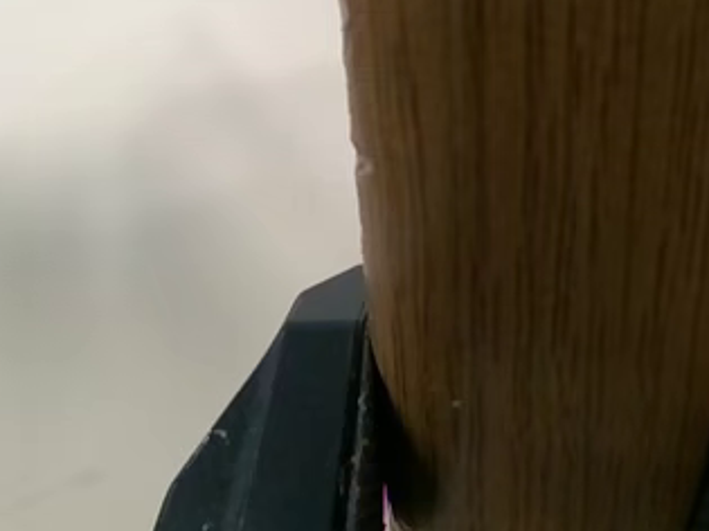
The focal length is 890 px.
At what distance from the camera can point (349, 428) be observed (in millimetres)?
65

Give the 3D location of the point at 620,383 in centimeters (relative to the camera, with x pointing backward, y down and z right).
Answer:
(-6.3, 0.9, 1.9)

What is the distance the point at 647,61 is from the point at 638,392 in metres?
0.025

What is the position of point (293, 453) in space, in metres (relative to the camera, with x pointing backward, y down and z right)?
(-0.063, 0.013, -0.004)

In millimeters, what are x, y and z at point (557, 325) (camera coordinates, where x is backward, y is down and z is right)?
(-61, 4, 14)

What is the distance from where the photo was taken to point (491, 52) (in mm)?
52

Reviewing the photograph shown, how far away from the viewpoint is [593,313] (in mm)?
60

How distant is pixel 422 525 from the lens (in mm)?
79

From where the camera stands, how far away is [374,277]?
65mm

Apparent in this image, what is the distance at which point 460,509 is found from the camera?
0.249 feet

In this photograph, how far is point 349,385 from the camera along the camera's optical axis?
6.8 centimetres

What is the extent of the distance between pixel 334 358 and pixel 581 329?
2.0 cm

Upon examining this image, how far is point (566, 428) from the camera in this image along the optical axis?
0.220 feet

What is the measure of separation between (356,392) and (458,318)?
0.037 ft

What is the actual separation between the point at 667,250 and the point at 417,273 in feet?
0.055

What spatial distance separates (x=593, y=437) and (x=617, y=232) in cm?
1.8

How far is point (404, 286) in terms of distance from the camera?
0.062 m
